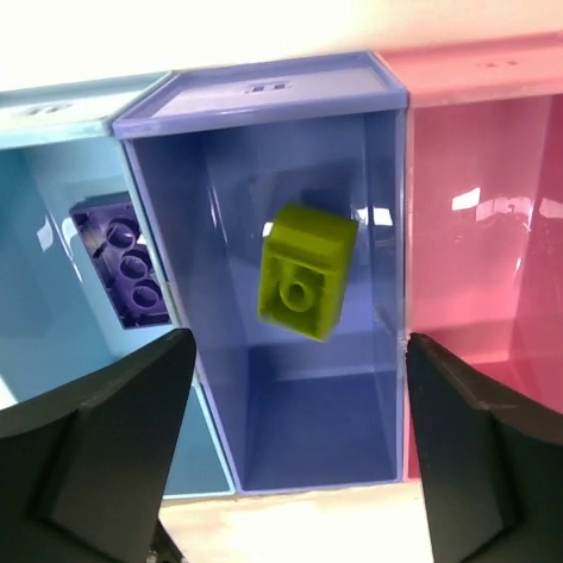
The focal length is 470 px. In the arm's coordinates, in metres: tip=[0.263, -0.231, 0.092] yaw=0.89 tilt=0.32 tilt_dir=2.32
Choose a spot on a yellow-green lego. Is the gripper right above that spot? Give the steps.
Yellow-green lego: pixel (307, 270)
Spot straight below the gripper: (293, 273)
Gap right in the picture: about 0.006 m
Gap up in the picture: about 0.001 m
Picture right, in the arm's axes = (cos(yaw), sin(yaw)) = (cos(0.89), sin(0.89)) = (0.629, 0.777)
Picture up, in the arm's axes = (-sin(yaw), cos(yaw)) = (-0.777, 0.629)
Move = gap right * picture right + gap up * picture up = 0.006 * (0.629, 0.777) + 0.001 * (-0.777, 0.629) = (0.003, 0.005) m
Goal = tip + move = (0.263, -0.231) + (0.003, 0.005) = (0.266, -0.226) m
Length of the move = sqrt(0.003^2 + 0.005^2) = 0.006 m
Lined up (within 0.02 m)? 0.006 < 0.02, so yes
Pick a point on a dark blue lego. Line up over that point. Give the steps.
Dark blue lego: pixel (123, 262)
Spot straight below the gripper: (293, 273)
Gap right in the picture: about -0.076 m
Gap up in the picture: about -0.006 m, after correcting for the viewing angle (in raw pixels, the point is above the landing spot)
Picture right, in the arm's axes = (cos(yaw), sin(yaw)) = (cos(0.89), sin(0.89)) = (0.629, 0.777)
Picture up, in the arm's axes = (-sin(yaw), cos(yaw)) = (-0.777, 0.629)
Move = gap right * picture right + gap up * picture up = -0.076 * (0.629, 0.777) + (-0.006) * (-0.777, 0.629) = (-0.043, -0.063) m
Goal = tip + move = (0.263, -0.231) + (-0.043, -0.063) = (0.220, -0.294) m
Length of the move = sqrt((-0.043)^2 + (-0.063)^2) = 0.076 m
Lined up to begin with (within 0.02 m)? 0.076 >= 0.02, so no
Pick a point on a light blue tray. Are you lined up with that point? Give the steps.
Light blue tray: pixel (4, 262)
Spot straight below the gripper: (293, 273)
Gap right in the picture: about -0.110 m
Gap up in the picture: about 0.009 m
Picture right, in the arm's axes = (cos(yaw), sin(yaw)) = (cos(0.89), sin(0.89)) = (0.629, 0.777)
Picture up, in the arm's axes = (-sin(yaw), cos(yaw)) = (-0.777, 0.629)
Move = gap right * picture right + gap up * picture up = -0.110 * (0.629, 0.777) + 0.009 * (-0.777, 0.629) = (-0.076, -0.080) m
Goal = tip + move = (0.263, -0.231) + (-0.076, -0.080) = (0.187, -0.311) m
Length of the move = sqrt((-0.076)^2 + (-0.080)^2) = 0.110 m
Lined up (within 0.02 m)? 0.110 >= 0.02, so no
